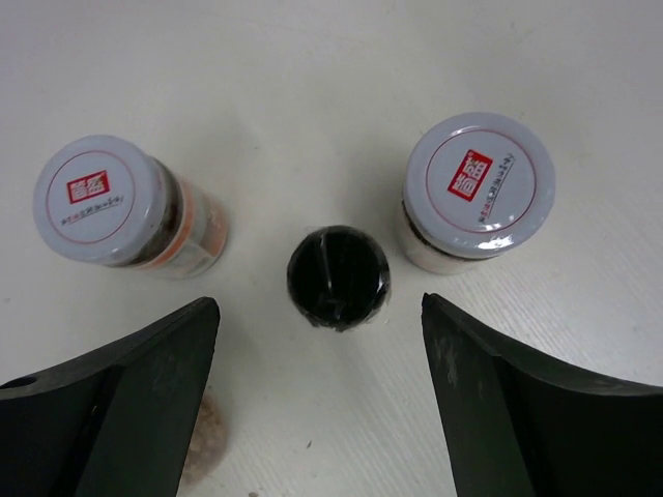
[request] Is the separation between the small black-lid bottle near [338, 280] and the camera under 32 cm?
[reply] yes
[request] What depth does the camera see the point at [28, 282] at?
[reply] 28.8 cm
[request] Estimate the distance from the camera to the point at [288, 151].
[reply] 27.8 cm
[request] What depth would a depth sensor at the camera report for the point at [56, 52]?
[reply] 31.4 cm
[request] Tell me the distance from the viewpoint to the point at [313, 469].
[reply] 24.6 cm
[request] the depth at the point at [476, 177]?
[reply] 16.6 cm
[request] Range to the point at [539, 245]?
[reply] 24.9 cm
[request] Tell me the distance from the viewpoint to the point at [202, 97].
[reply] 29.2 cm
